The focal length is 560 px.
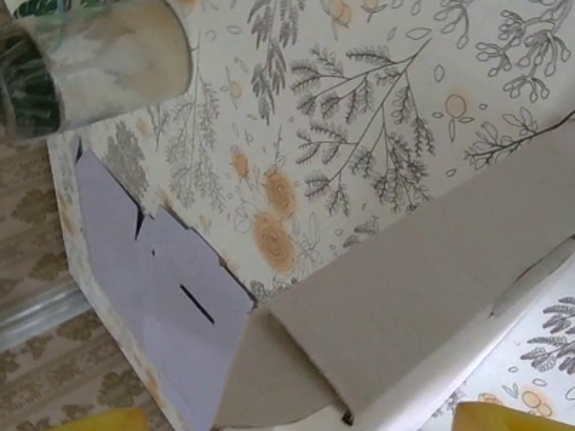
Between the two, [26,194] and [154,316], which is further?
[26,194]

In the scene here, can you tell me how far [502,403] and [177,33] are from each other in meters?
0.27

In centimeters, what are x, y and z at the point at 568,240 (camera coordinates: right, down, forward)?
(7.1, 0.6, 13.9)

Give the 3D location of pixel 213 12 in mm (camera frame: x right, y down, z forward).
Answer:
(-41, -112, 309)

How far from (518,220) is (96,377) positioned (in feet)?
2.80

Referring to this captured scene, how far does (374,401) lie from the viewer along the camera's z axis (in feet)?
0.32

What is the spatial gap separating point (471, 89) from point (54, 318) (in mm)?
866

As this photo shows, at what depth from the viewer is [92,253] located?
28.38 inches

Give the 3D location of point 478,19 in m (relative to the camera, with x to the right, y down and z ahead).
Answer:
(0.065, -0.067, 0.190)

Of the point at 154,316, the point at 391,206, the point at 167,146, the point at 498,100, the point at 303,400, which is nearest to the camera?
the point at 303,400

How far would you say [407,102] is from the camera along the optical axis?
0.23 m

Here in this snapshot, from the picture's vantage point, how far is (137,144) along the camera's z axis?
18.32 inches

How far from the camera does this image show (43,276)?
88.1 cm

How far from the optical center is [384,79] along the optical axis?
23.3cm

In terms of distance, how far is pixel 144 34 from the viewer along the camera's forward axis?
325 millimetres

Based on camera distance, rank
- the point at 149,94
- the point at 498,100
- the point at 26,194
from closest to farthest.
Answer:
the point at 498,100 → the point at 149,94 → the point at 26,194

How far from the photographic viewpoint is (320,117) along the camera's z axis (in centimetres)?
27.3

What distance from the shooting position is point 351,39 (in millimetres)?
238

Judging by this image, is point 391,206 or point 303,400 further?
point 391,206

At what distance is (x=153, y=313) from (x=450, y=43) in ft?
1.60

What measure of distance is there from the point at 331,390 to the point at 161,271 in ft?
1.48

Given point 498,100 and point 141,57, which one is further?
point 141,57

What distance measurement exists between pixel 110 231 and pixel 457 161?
48.2cm
